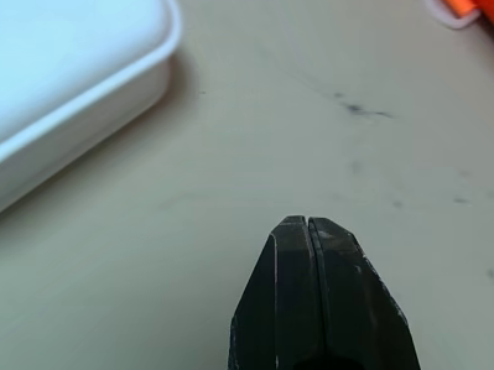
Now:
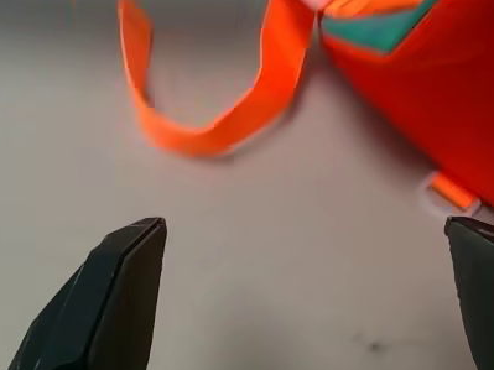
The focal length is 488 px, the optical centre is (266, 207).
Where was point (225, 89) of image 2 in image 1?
out of view
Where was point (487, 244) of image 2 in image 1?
on the gripper
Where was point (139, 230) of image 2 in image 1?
on the gripper
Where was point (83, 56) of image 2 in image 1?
out of view
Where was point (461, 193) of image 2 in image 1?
out of view
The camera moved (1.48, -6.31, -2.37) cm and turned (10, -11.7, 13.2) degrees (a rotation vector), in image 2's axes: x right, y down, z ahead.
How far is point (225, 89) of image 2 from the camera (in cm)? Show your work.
In image 1: out of view, so can't triangulate
Depth by eye ≈ 23.9 cm
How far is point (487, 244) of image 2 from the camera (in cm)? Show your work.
In image 1: it moves with the camera, so can't triangulate
Depth by eye ≈ 10.4 cm
